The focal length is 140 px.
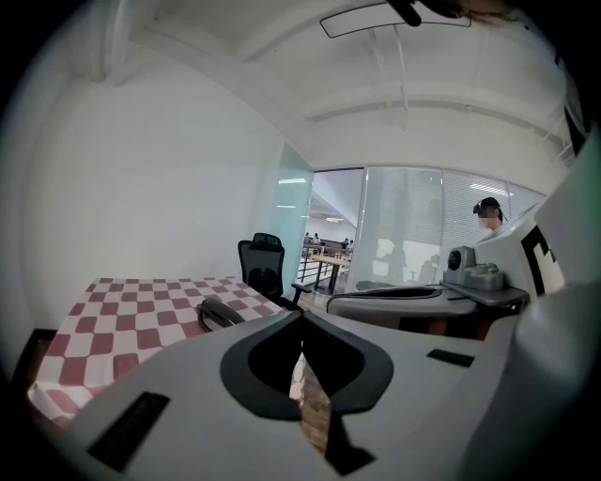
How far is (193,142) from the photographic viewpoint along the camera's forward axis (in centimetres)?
91.5

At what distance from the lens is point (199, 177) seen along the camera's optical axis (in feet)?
3.44

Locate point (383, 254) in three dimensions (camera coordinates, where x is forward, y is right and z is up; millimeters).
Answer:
(1800, 1149, -179)

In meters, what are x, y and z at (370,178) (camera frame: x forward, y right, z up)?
(1.922, 1.058, 0.961)

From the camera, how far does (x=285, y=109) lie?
69.02 inches

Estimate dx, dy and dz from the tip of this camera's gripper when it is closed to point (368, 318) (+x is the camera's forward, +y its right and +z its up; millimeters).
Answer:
(-25, 38, 1)

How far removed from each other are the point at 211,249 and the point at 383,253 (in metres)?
2.10

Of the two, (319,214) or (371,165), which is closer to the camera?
(371,165)

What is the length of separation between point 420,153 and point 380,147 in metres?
0.61

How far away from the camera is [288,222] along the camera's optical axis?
210.6cm

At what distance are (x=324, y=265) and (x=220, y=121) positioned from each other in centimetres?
336.0

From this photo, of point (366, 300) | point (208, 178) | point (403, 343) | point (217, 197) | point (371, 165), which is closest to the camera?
point (403, 343)

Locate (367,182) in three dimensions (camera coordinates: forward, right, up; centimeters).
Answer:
(194.1, 101.2, 88.7)

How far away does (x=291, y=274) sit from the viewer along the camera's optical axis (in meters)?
2.37

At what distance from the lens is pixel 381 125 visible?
1772mm

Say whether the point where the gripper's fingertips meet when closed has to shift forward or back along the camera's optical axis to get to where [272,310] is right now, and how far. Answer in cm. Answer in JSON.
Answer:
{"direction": "forward", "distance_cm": 46.0}

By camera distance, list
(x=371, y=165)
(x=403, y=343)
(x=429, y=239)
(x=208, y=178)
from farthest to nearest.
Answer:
(x=371, y=165), (x=429, y=239), (x=208, y=178), (x=403, y=343)

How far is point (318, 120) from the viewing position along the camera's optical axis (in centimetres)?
232.8

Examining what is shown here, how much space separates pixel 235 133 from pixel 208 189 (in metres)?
0.67

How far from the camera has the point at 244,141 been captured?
1316 millimetres

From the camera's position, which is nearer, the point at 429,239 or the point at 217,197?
the point at 217,197

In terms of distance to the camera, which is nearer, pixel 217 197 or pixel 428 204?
pixel 217 197

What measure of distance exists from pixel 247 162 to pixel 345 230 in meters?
2.47

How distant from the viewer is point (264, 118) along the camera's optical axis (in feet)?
4.68

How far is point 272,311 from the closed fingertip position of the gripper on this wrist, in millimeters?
530

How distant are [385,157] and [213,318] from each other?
2602mm

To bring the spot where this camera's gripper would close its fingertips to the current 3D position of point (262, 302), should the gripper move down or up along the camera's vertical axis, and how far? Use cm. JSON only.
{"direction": "down", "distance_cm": 23.5}
